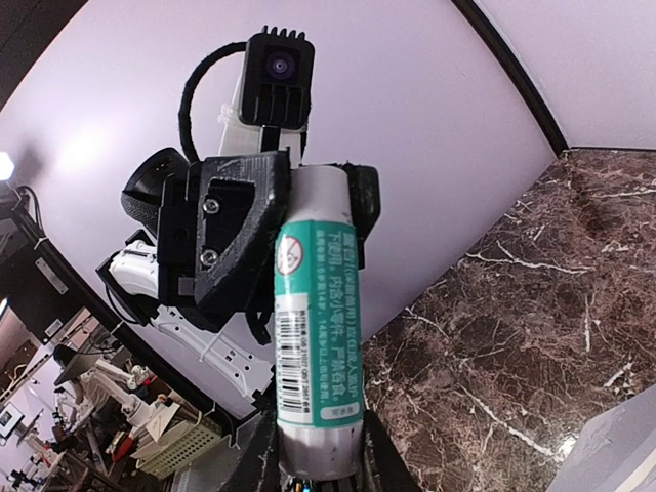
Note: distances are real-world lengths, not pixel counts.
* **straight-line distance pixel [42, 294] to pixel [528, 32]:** 123.0 cm
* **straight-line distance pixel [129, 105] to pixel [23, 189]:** 31.7 cm
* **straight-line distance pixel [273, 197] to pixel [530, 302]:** 47.6 cm
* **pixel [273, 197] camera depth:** 8.5 cm
